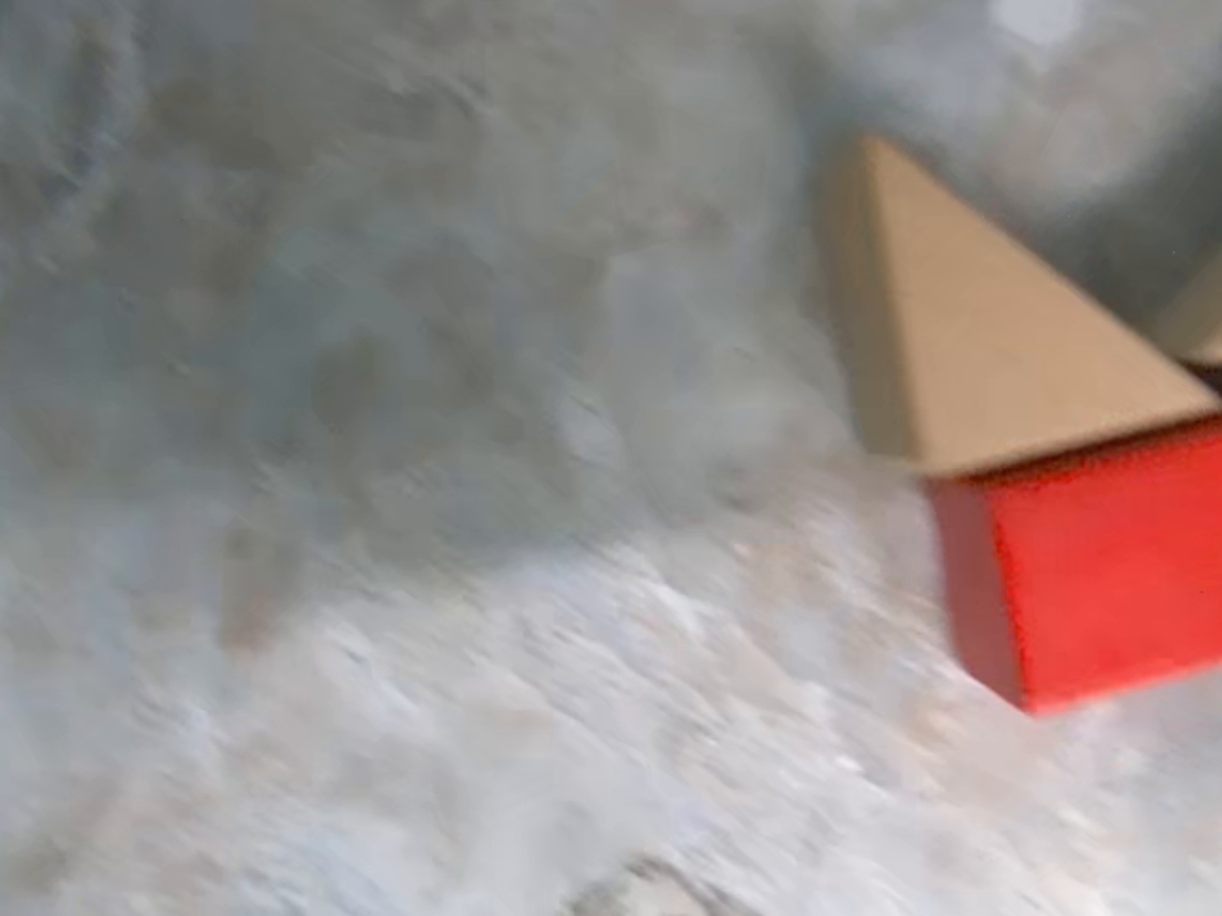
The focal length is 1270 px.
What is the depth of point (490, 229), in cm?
17.2
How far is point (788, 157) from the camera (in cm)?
17.8
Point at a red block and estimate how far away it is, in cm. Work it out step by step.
Position in the image: (1192, 546)
Edges: (1159, 432), (1215, 663)
Apparent span = √((1215 - 1159)² + (663 - 432)²) = 238 px
Actual span ≈ 3.0 cm
Distance = focal length × actual span / apparent span = 1270 × 3.0 / 238 = 16.0 cm
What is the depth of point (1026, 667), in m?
0.165
